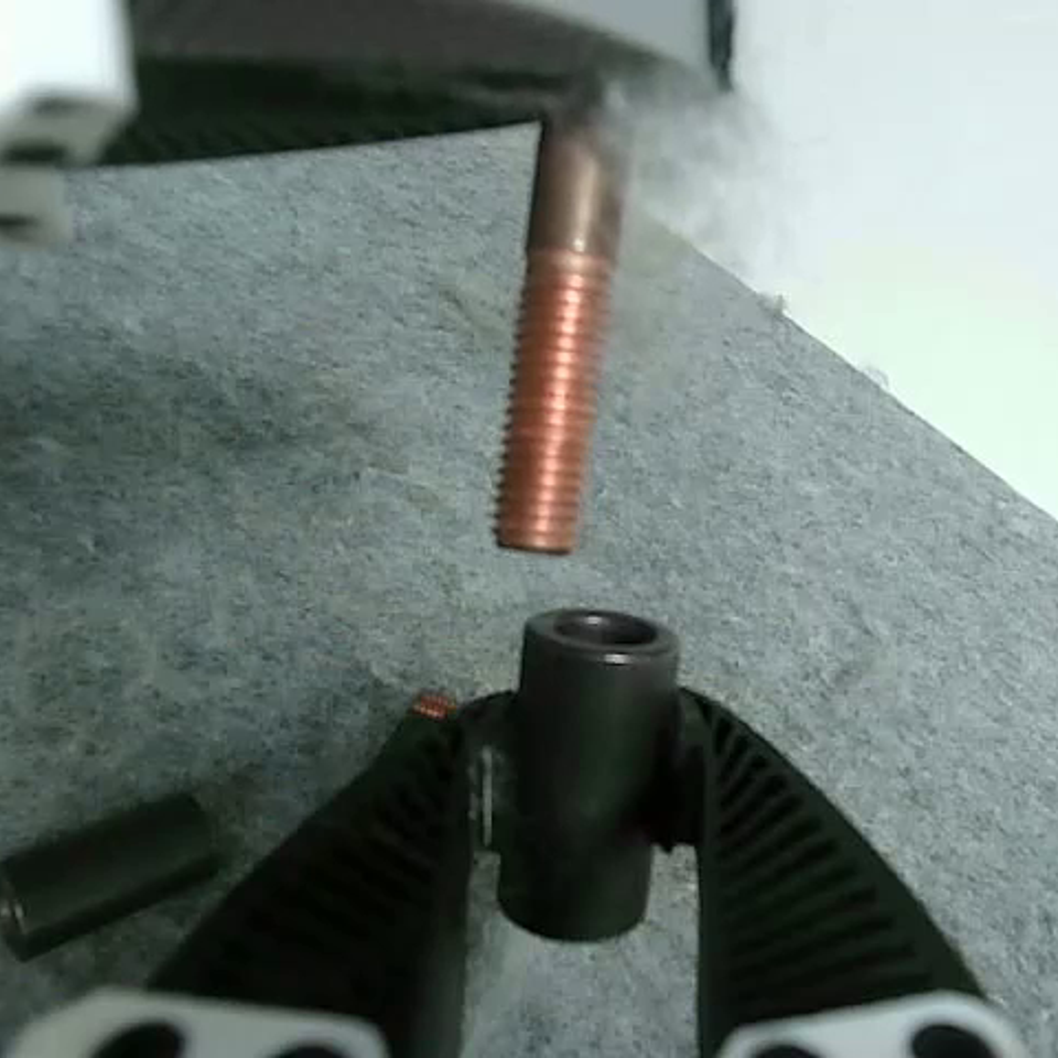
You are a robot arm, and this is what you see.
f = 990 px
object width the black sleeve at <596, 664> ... 0.8 in
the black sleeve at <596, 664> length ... 1.6 in
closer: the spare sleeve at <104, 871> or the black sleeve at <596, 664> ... The black sleeve
